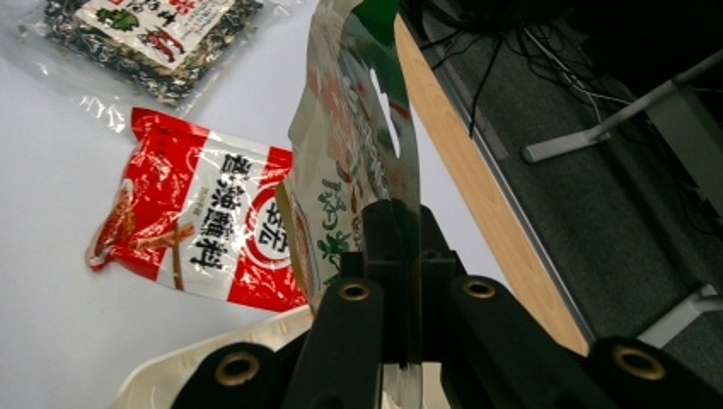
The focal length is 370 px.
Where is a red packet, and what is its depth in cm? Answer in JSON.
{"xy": [191, 230], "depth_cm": 31.6}
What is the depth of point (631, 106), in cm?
135.8
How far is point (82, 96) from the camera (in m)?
0.34
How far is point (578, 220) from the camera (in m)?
1.40
